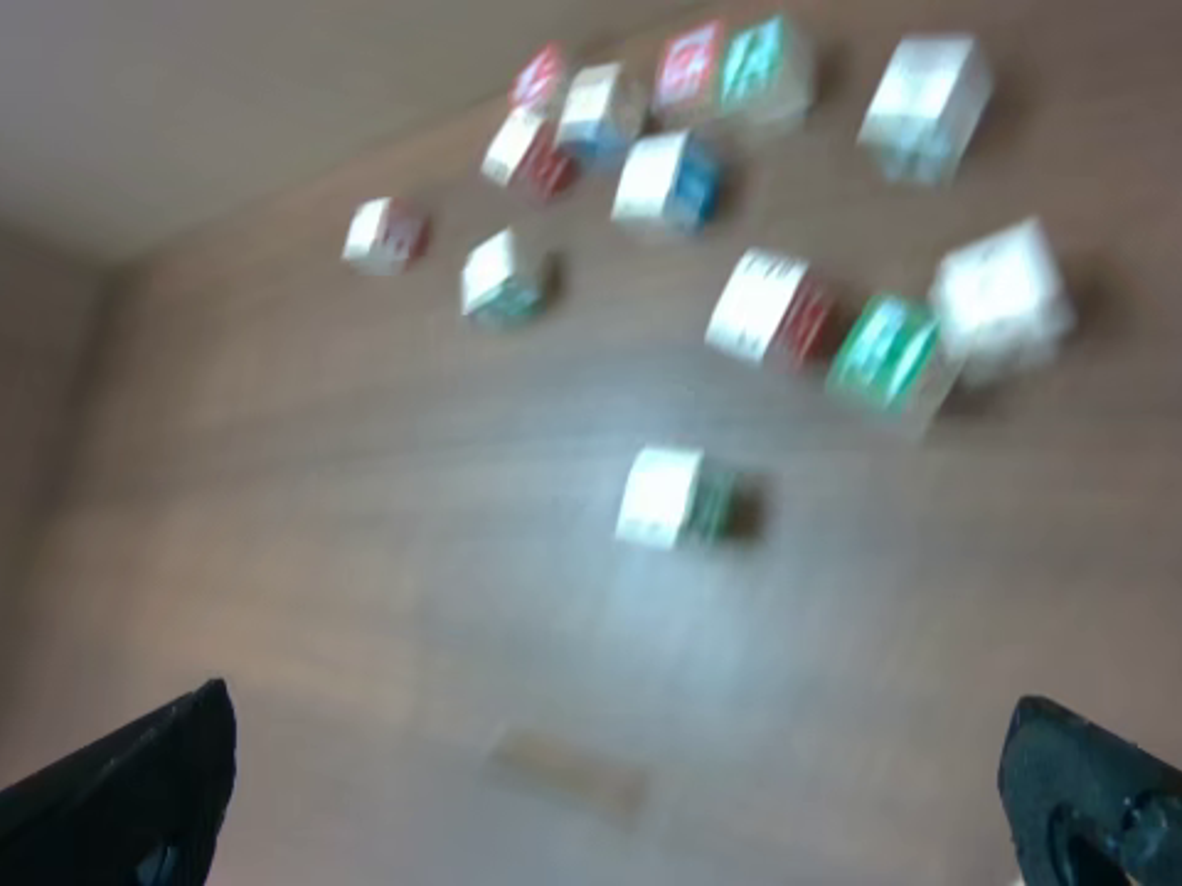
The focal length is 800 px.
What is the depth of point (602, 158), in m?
0.429
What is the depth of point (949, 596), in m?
0.271
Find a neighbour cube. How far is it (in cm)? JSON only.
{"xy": [666, 195], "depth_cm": 36.0}
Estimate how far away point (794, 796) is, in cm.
28.5
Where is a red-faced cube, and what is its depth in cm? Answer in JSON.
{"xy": [776, 306], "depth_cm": 30.8}
